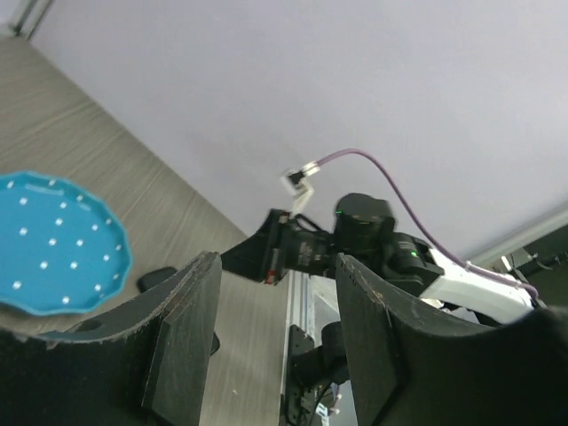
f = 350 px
Is the blue plate at (66, 257) on the gripper's right or left side?
Left, judging by the image.
After a 0.2 metres push forward along its pointing axis, is the end effector still shy of the blue plate at (66, 257)?
No
